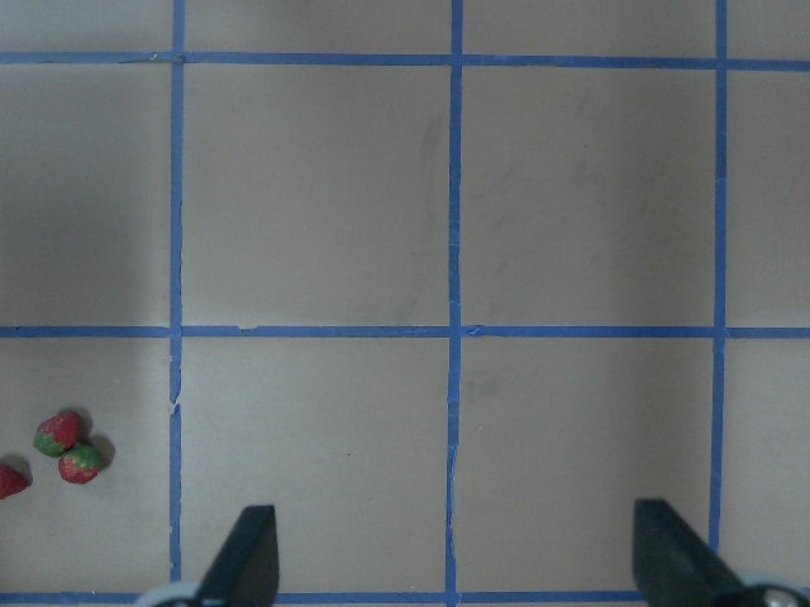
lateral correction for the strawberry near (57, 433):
Left.
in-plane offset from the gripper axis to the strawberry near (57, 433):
Left by 0.305 m, down by 0.082 m.
